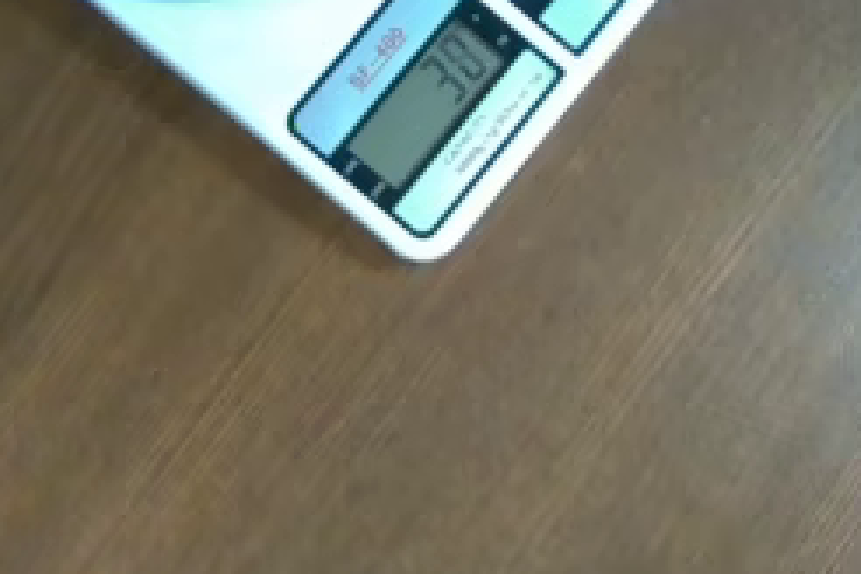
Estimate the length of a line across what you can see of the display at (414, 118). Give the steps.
Actual size ≈ 5.2 cm
Endpoints: (371, 170), (481, 39)
Size in the image = √((481 − 371)² + (170 − 39)²) = 171 px
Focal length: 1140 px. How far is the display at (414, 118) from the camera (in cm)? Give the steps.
Depth = focal length × actual size / size in the image = 1140 × 5.2 / 171 = 34.7 cm
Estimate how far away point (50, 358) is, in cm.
35.2
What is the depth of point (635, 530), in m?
0.34
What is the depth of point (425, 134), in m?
0.34
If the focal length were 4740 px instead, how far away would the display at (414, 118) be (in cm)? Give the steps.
Depth = focal length × actual size / size in the image = 4740 × 5.2 / 171 = 144.1 cm
